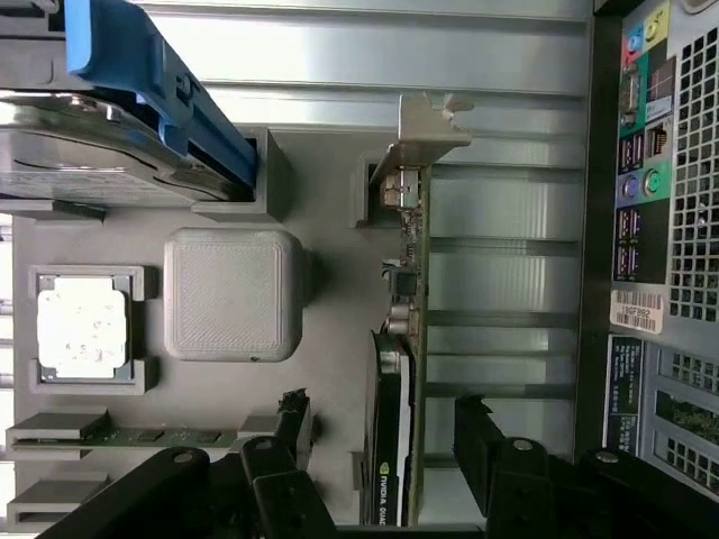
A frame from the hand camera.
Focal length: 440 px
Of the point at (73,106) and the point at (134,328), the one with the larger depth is the point at (134,328).
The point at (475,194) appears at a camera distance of 23.9 centimeters.
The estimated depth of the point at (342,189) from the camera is 23.3 centimeters.
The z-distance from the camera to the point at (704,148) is 17.0 centimeters.
